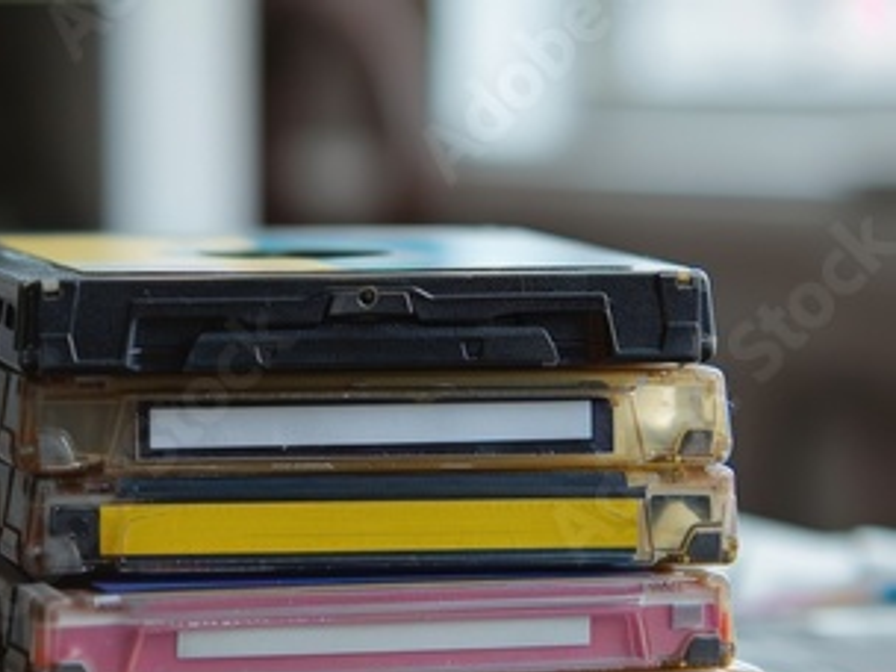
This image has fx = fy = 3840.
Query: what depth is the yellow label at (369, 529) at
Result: About 589 millimeters.
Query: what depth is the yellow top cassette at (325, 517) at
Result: About 589 millimeters.
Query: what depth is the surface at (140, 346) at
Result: About 579 millimeters.
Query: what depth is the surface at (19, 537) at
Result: About 589 millimeters.
